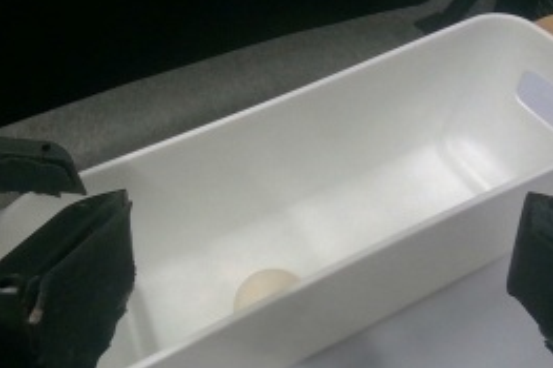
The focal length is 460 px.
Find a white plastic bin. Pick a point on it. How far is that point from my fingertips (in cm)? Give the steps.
Where the fingertips would meet: at (310, 217), depth ≈ 11.2 cm
White plastic bin: at (354, 186), depth ≈ 29.6 cm
Forward = object depth - fingertip depth = 29.6 - 11.2 = 18.4 cm
Right of the fingertips ≈ 4.3 cm
Down from the fingertips ≈ -1.0 cm
Total distance = √(forward² + right² + down²) = √(18.4² + 4.3² + (-1.0)²) = 18.9 cm
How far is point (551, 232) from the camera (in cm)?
7.8
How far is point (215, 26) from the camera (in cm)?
124.8
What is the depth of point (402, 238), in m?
0.170
